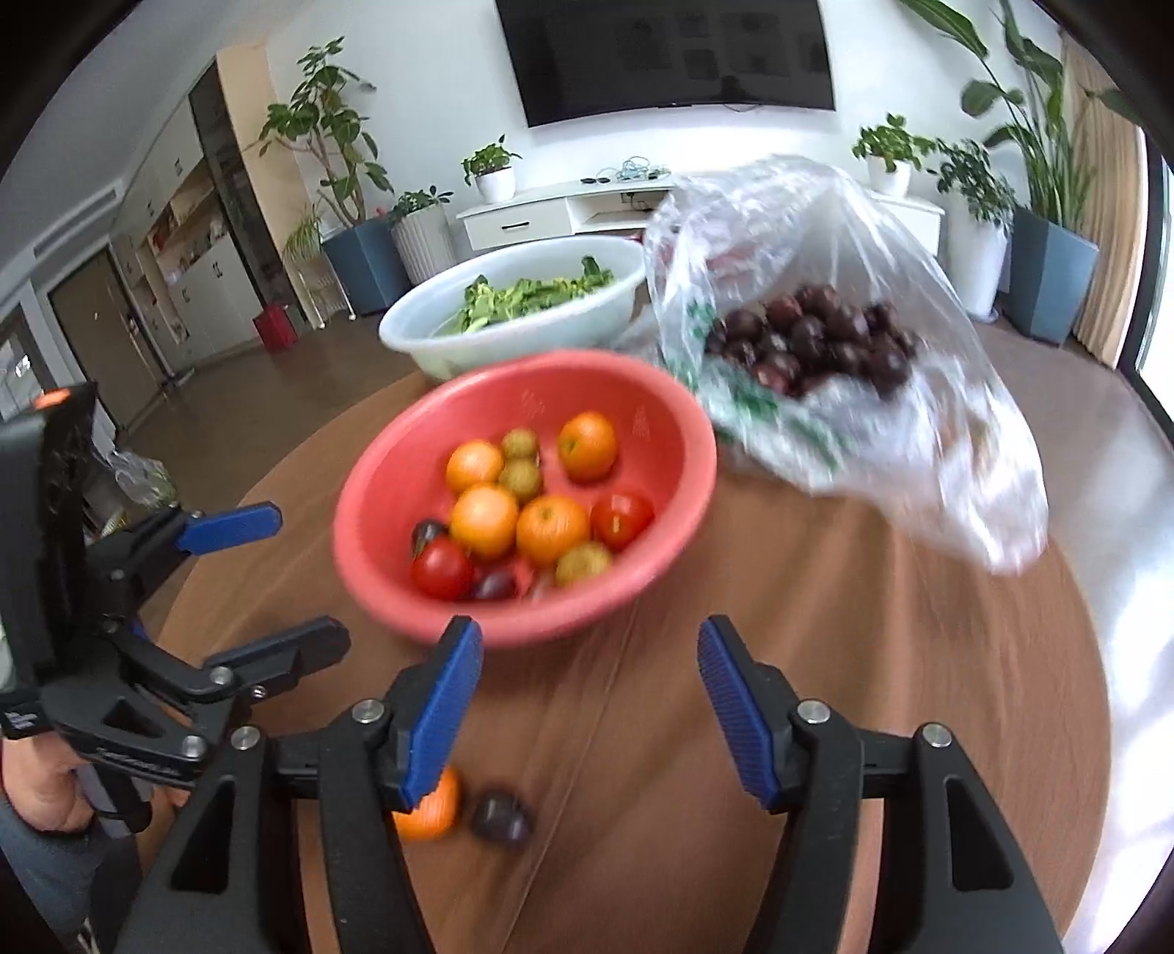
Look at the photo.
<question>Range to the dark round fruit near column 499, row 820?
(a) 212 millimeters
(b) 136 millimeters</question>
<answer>b</answer>
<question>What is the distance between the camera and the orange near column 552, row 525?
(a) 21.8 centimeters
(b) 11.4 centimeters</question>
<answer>a</answer>
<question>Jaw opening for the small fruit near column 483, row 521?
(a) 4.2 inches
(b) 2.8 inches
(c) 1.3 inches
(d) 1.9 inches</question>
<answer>c</answer>
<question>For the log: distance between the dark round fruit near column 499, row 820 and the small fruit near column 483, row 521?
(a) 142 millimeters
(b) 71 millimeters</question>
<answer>a</answer>
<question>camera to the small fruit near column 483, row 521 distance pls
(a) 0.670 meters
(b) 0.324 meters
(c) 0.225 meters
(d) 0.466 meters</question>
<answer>c</answer>
